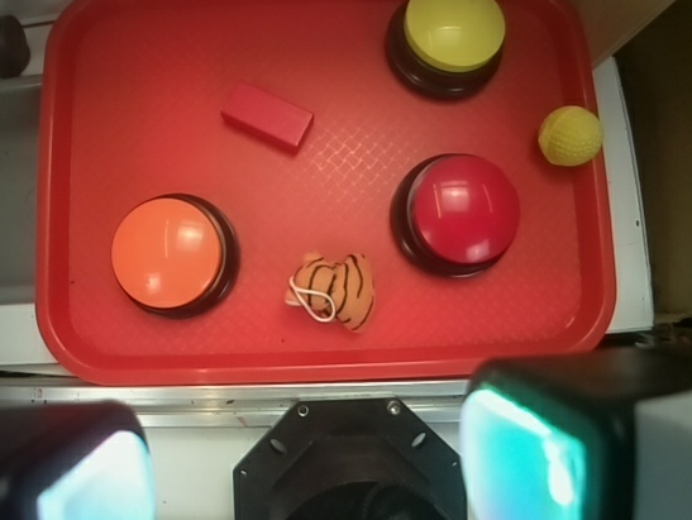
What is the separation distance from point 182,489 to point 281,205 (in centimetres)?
21.4

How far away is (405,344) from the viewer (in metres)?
0.295

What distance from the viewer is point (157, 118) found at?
0.296 metres

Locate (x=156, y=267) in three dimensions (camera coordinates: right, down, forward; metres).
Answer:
(-0.120, 0.004, 0.255)

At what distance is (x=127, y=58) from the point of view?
0.298 meters

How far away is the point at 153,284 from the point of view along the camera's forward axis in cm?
25.5

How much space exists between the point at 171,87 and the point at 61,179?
0.105m

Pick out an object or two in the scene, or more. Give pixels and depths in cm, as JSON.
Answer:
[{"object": "yellow button", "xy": [451, 37], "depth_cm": 28.4}, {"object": "red button", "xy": [456, 214], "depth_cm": 27.5}, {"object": "orange button", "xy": [171, 254], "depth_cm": 25.7}, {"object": "small tiger toy", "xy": [332, 289], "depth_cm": 26.5}, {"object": "yellow ball", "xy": [571, 137], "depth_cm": 29.3}, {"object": "small flat red block", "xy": [267, 114], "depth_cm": 29.1}]

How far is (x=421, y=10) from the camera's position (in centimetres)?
28.3

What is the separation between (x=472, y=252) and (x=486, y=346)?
2.80 inches

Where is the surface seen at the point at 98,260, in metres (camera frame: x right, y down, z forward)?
(-0.178, -0.001, 0.284)

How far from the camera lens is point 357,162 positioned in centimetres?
30.4

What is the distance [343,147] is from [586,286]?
20.2cm

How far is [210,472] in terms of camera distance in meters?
0.278

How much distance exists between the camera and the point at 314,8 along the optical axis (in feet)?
1.030
